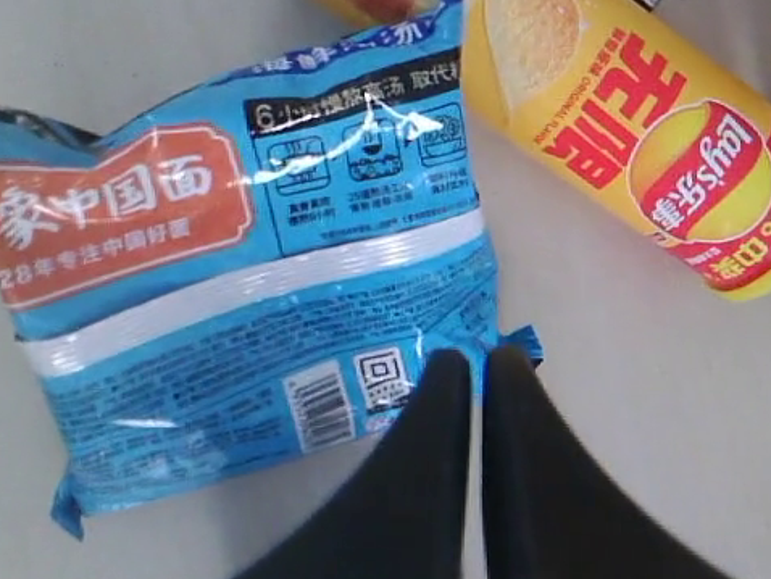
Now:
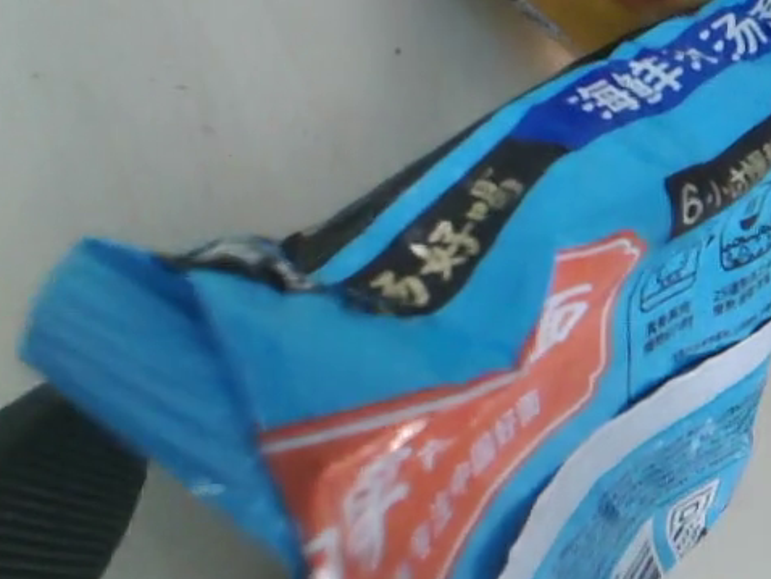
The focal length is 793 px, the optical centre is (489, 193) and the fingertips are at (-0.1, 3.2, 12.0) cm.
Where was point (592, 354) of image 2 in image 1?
[237, 211]
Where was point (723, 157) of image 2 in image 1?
[316, 96]
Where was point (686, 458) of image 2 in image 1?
[353, 317]
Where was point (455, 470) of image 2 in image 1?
[108, 239]
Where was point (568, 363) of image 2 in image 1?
[213, 211]
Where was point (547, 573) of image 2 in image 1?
[198, 338]
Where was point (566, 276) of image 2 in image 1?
[172, 146]
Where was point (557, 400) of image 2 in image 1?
[206, 233]
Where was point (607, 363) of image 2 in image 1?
[253, 221]
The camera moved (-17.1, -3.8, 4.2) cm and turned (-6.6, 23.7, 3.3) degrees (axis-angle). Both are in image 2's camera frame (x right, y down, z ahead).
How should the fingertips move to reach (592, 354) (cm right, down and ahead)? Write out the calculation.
Same point in image 1: (237, 211)
Lens distortion: small
Corrected for the turn = (237, 211) rotated by (6.6, -23.7, -3.3) degrees = (-211, 140)
Shift in x = -211 - 592 = -803 px
Pixels from centre = -211 - 489 = -700 px
Depth = (focal length * move right - pixels from centre * move ahead) / shift = (793 * (-17.1) - (-700) * 4.2) / (-803) = (-13560.3 - (-2940)) / (-803) = -10620.3 / (-803) = 13.2 cm
Right of the camera = (x - centre x) * depth / focal length = (592 - 489) * 13.2 / 793 = 1.7 cm
Down from the camera = (y - centre y) * depth / focal length = (354 - 193) * 13.2 / 793 = 2.7 cm
Offset = (right, down, depth) - fingertips = (1.7, 2.7, 13.2) - (-0.1, 3.2, 12.0) = (1.8, -0.5, 1.2) cm
Between the fingers? maybe
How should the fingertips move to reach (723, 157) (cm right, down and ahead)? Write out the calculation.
Same point in image 1: (316, 96)
Lens distortion: small
Corrected for the turn = (316, 96) rotated by (6.6, -23.7, -3.3) degrees = (-108, -7)
Shift in x = -108 - 723 = -831 px
Pixels from centre = -108 - 489 = -597 px
Depth = (focal length * move right - pixels from centre * move ahead) / shift = (793 * (-17.1) - (-597) * 4.2) / (-831) = (-13560.3 - (-2507.4)) / (-831) = -11052.9 / (-831) = 13.3 cm
Right of the camera = (x - centre x) * depth / focal length = (723 - 489) * 13.3 / 793 = 3.9 cm
Down from the camera = (y - centre y) * depth / focal length = (157 - 193) * 13.3 / 793 = -0.6 cm
Offset = (right, down, depth) - fingertips = (3.9, -0.6, 13.3) - (-0.1, 3.2, 12.0) = (4.0, -3.8, 1.3) cm
Between the fingers? no
